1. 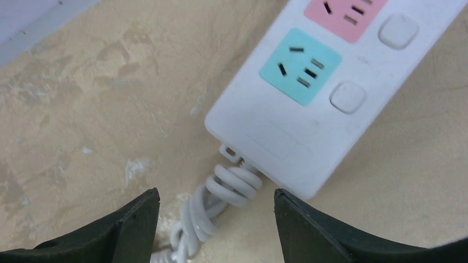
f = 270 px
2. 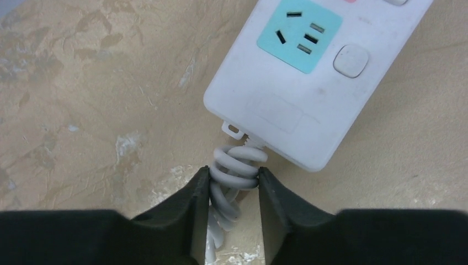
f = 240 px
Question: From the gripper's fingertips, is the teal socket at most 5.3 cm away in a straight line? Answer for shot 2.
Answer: no

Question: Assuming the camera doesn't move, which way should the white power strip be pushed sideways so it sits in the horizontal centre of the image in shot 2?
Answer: left

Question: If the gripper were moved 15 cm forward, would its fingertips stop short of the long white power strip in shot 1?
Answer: no

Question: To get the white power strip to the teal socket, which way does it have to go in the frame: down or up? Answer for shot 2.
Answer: up

